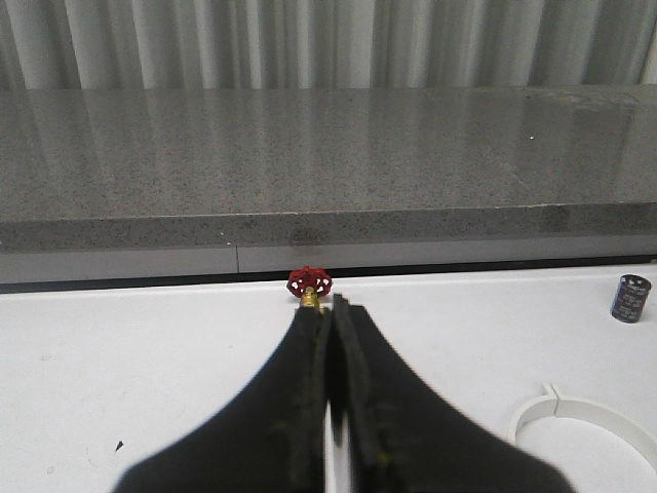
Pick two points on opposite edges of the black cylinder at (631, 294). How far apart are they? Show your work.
True size ≈ 5.3 cm
Opposite edges: (624, 322), (637, 275)
Apparent size = √((637 − 624)² + (322 − 275)²) = 49 px
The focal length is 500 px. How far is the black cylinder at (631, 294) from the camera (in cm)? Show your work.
Distance = focal length × true size ÷ apparent size = 500 × 5.3 ÷ 49 = 54.1 cm
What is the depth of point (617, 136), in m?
0.824
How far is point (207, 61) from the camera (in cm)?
107.5
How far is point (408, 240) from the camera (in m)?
0.616
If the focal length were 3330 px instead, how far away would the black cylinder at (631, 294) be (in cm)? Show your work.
Distance = focal length × true size ÷ apparent size = 3330 × 5.3 ÷ 49 = 360.2 cm
